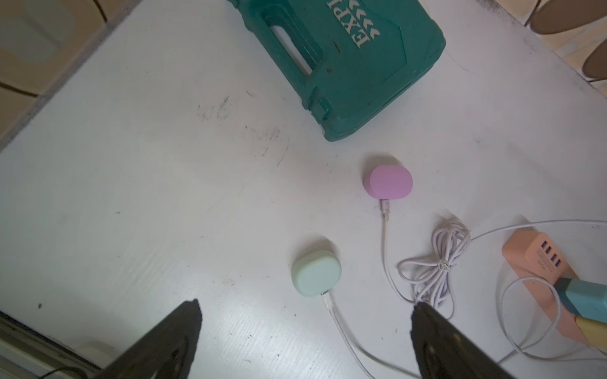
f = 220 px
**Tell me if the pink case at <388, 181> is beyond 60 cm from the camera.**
no

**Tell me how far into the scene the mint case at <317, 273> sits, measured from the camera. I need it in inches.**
10.1

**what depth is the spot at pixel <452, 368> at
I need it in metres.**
0.068

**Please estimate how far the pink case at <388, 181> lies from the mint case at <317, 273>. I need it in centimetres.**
13.8

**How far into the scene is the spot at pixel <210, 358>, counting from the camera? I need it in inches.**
9.4

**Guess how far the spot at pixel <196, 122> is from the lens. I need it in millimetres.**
265

